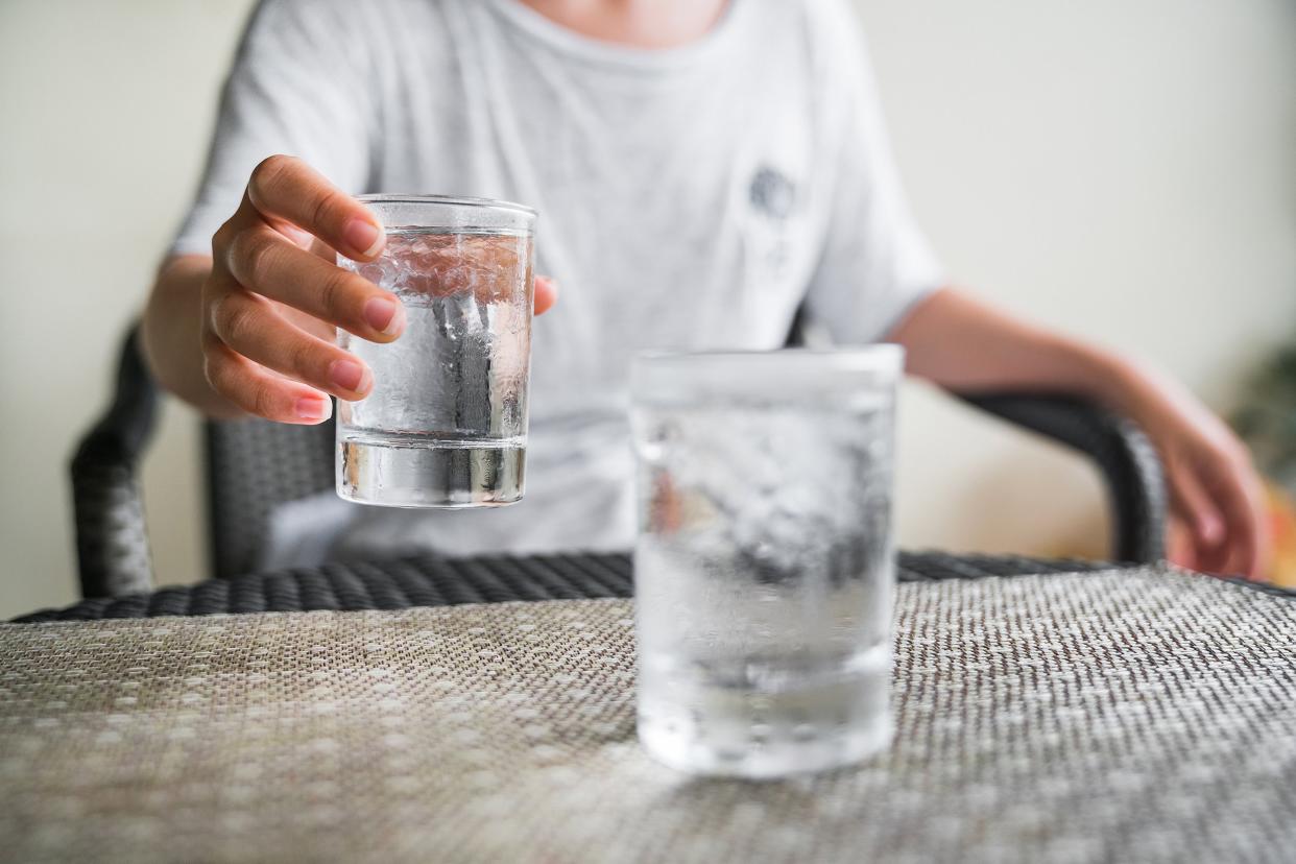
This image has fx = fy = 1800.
Not the length, the width: how wide is the glass of water at x=764, y=558? Reply in plain English. -> Approximately 0.064 m.
What's the physical length of the glass of water at x=764, y=558? Reply in plain English. -> Approximately 0.106 m.
Find the depth of the glass of water at x=764, y=558. Reply in plain English. -> About 0.449 m.
